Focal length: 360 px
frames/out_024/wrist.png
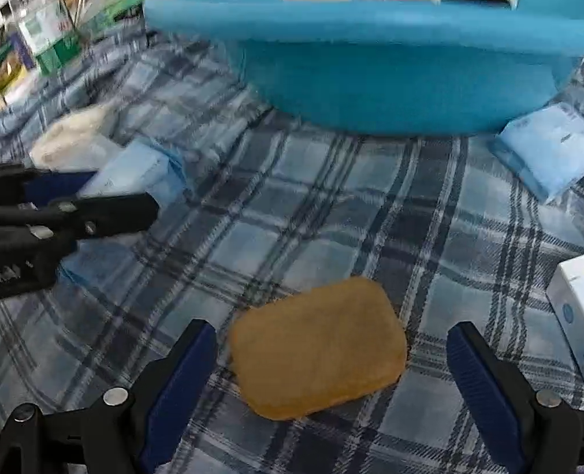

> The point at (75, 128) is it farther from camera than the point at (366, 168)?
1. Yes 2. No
1. Yes
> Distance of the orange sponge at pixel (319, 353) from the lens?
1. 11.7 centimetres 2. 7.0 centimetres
1. 11.7 centimetres
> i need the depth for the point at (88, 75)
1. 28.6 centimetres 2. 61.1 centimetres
1. 28.6 centimetres
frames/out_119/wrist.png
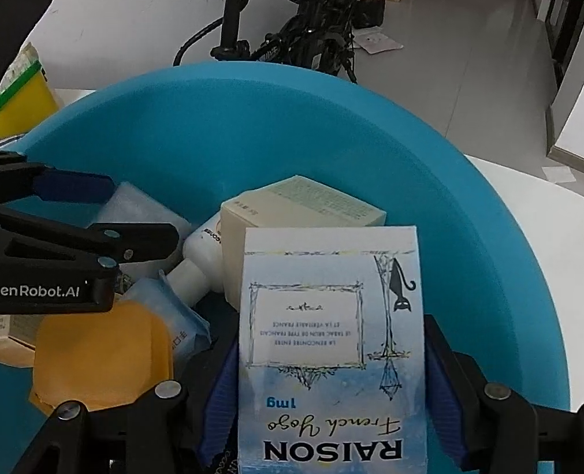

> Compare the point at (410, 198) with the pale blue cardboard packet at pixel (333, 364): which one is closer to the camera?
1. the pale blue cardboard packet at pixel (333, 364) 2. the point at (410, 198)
1. the pale blue cardboard packet at pixel (333, 364)
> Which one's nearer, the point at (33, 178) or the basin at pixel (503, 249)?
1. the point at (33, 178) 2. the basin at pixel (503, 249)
2. the basin at pixel (503, 249)
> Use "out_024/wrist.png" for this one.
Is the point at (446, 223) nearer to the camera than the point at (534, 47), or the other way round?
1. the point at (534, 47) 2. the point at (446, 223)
1. the point at (534, 47)
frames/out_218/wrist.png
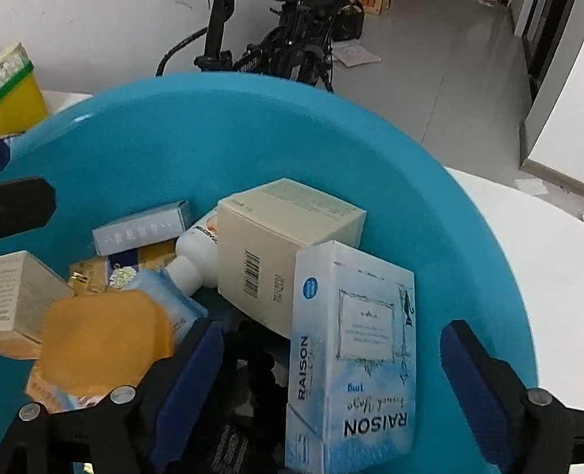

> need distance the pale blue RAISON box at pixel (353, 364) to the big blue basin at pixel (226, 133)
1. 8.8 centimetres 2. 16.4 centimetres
2. 16.4 centimetres
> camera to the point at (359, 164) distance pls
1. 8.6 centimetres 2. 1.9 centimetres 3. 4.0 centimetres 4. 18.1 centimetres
4. 18.1 centimetres
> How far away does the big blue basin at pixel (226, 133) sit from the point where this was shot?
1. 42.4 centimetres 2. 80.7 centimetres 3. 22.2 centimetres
3. 22.2 centimetres
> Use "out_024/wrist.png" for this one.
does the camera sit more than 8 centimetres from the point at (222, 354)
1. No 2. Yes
2. Yes
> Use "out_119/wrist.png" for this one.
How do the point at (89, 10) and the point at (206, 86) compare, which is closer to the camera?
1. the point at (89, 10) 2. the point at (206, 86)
2. the point at (206, 86)
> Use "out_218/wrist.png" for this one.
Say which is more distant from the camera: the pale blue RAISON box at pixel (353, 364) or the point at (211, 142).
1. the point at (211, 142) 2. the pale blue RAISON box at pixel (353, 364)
1. the point at (211, 142)
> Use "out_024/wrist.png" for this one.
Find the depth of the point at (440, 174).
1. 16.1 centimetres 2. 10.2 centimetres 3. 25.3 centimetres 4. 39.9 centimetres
1. 16.1 centimetres
